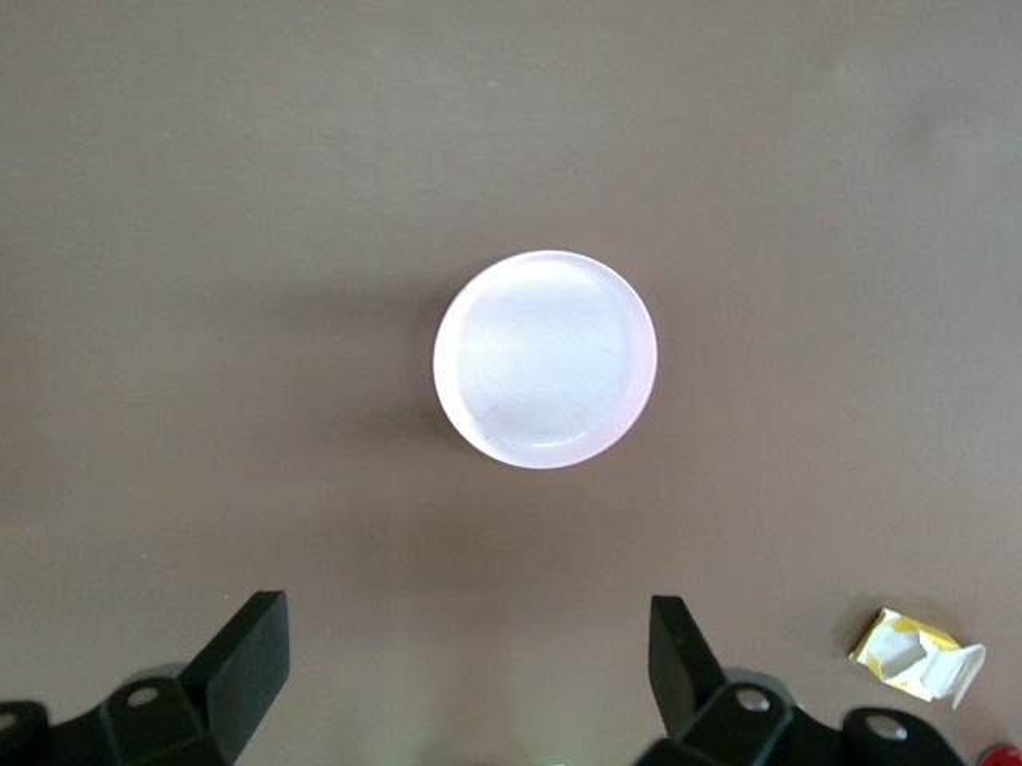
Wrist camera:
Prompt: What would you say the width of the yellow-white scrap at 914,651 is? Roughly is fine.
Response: approximately 8cm

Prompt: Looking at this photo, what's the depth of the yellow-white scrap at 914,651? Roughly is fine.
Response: approximately 65cm

